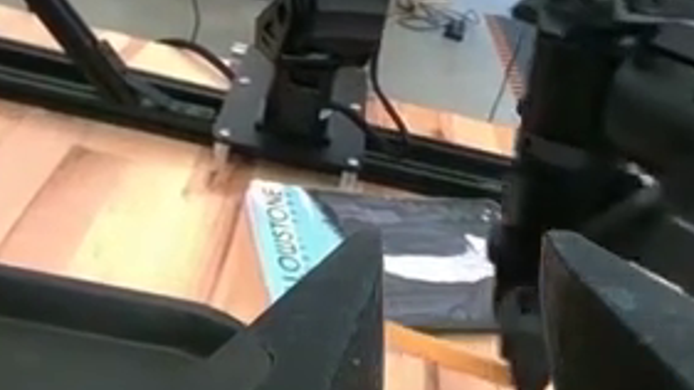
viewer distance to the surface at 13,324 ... 45.2cm
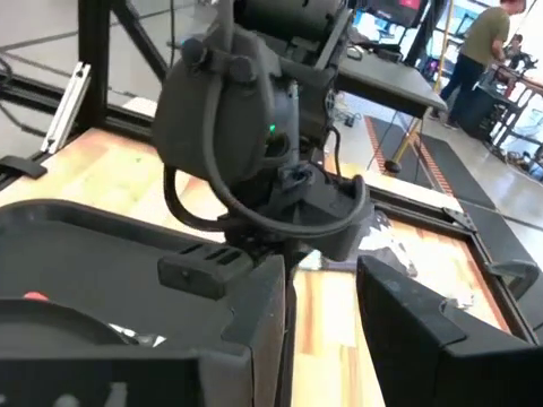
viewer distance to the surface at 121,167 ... 57.3cm
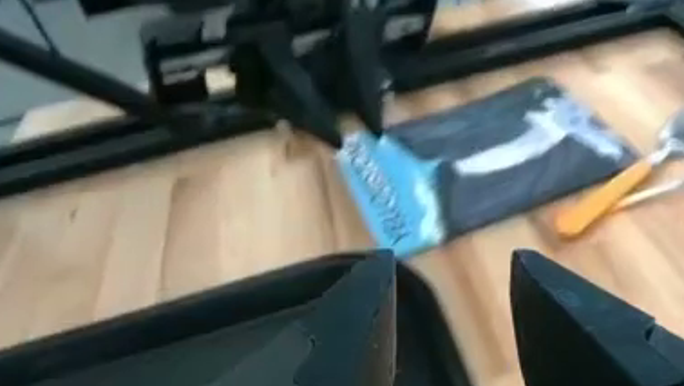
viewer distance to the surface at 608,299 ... 8.0cm
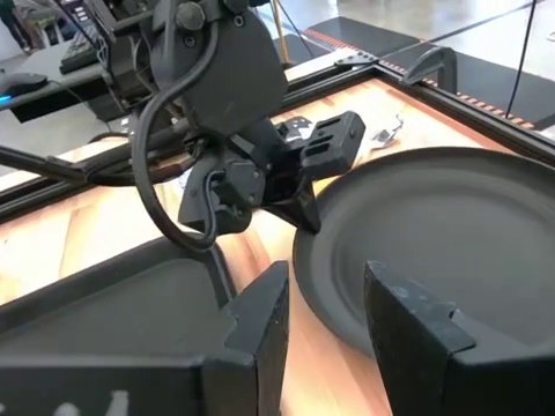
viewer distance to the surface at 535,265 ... 28.1cm
